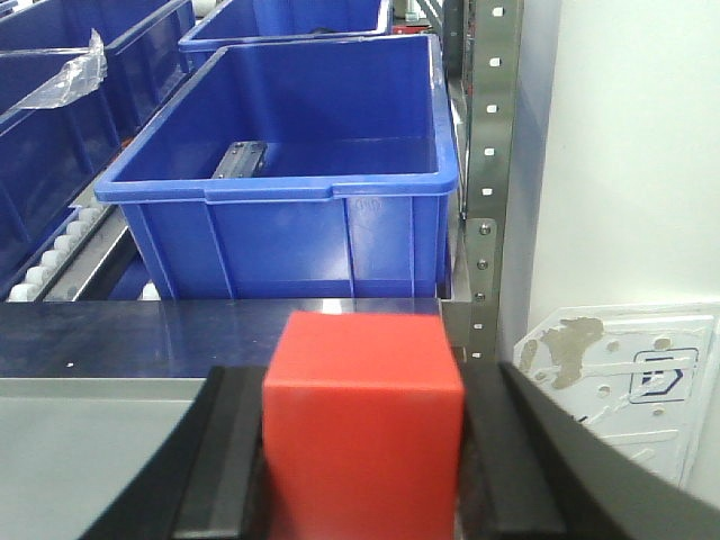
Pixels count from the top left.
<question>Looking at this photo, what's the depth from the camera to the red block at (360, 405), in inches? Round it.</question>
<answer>The red block at (360, 405) sits about 3 in away.</answer>
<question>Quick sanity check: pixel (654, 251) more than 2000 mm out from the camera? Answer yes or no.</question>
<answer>No</answer>
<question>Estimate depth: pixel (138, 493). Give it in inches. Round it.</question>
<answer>Roughly 3 in from the viewpoint.</answer>
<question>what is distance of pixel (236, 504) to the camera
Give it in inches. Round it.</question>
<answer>Somewhere near 3 in.</answer>
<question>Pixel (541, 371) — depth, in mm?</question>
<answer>Somewhere near 825 mm.</answer>
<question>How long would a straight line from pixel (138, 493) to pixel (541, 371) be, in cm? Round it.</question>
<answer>82 cm or so.</answer>
